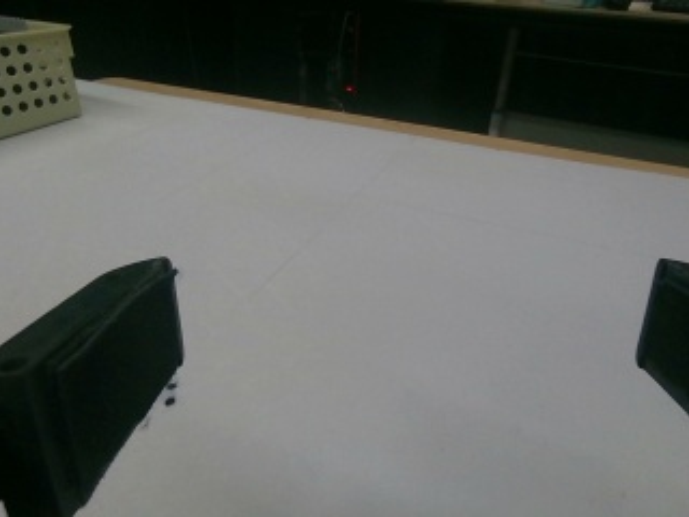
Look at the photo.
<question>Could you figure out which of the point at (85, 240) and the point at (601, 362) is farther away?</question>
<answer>The point at (85, 240).</answer>
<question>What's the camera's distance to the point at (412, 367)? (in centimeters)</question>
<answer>Roughly 20.0 cm.</answer>
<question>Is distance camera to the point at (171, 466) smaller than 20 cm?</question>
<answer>Yes.</answer>
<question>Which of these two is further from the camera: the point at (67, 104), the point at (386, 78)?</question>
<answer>The point at (386, 78).</answer>
